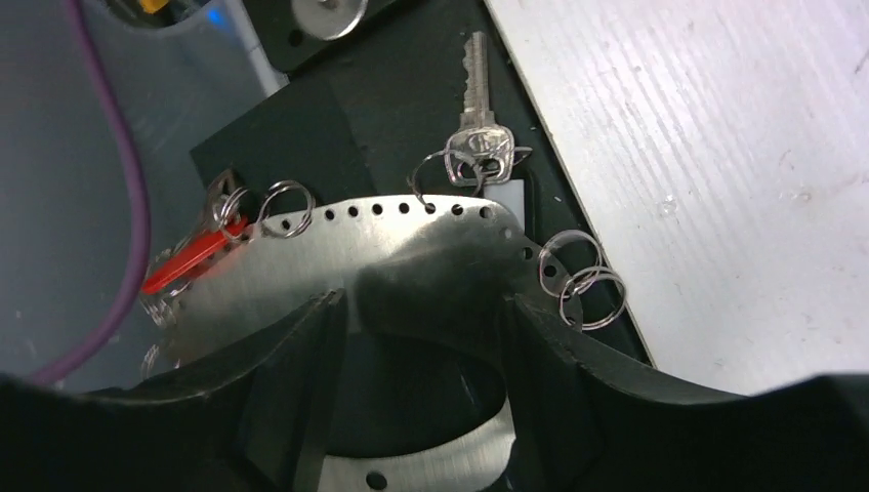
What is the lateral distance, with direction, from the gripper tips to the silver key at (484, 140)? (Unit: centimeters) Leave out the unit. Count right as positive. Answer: 2
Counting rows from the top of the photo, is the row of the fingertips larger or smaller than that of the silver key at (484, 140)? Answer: Larger
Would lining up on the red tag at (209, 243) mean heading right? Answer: No
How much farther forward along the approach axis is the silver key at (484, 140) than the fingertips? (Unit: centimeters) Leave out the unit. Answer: 4
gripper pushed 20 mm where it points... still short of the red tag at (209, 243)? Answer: Yes
